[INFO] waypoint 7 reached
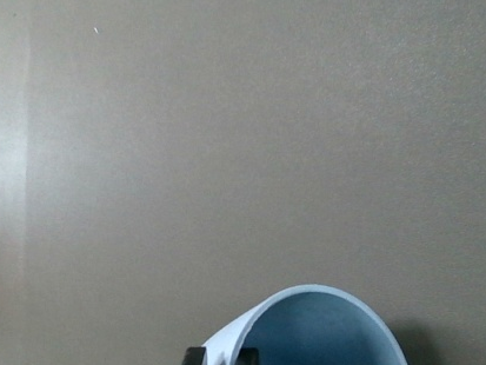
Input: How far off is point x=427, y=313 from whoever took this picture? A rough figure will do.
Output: 7 inches
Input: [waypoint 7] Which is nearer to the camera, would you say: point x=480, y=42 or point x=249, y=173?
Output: point x=480, y=42
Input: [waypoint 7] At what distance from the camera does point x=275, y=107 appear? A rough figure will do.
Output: 10 inches
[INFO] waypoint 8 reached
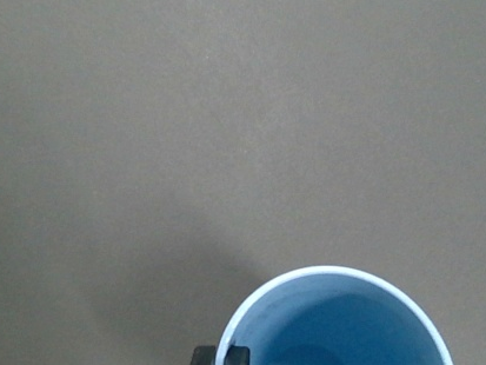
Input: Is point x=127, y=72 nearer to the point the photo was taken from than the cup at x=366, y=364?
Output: no
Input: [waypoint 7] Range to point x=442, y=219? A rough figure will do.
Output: 7 inches
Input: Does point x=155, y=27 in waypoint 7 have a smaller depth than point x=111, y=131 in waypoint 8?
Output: no
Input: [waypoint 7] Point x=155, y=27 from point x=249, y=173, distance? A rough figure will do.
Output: 6 inches
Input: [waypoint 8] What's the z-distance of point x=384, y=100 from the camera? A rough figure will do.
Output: 11 inches
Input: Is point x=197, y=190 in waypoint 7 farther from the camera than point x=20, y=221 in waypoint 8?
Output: yes
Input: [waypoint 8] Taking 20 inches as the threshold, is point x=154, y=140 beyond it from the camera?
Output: no
